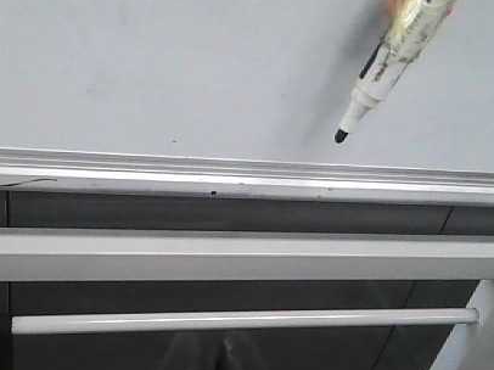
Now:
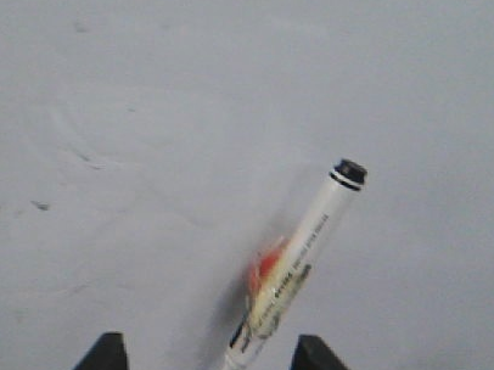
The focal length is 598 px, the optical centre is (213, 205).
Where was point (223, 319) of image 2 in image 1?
[348, 55]
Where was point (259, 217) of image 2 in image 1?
out of view
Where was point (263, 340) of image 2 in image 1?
[404, 65]
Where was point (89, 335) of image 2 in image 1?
[201, 58]
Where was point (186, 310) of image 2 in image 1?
[309, 37]
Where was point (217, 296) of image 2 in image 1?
[346, 21]
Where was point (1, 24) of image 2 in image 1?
out of view
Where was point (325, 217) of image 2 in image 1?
out of view
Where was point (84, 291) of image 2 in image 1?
out of view
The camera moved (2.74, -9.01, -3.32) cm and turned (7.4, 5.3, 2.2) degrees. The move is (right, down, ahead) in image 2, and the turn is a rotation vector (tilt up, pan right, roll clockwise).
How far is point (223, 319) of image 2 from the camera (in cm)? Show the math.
Match in image 1: (348, 55)
Lens distortion: small
With the camera's turn undone = (348, 55) rotated by (-7.4, -5.3, -2.2) degrees = (284, 133)
Parallax in y = 133 - 319 = -186 px
Pixels from centre = 133 - 205 = -72 px
Depth = (focal length * move down - pixels from centre * move ahead) / parallax = (598 * (-9.01) - (-72) * (-3.32)) / (-186) = (-5387.98 - 239.04) / (-186) = -5627.02 / (-186) = 30.3 cm
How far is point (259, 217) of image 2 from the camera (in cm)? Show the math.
Match in image 1: out of view, so can't triangulate
Estimated depth ≈ 28.2 cm
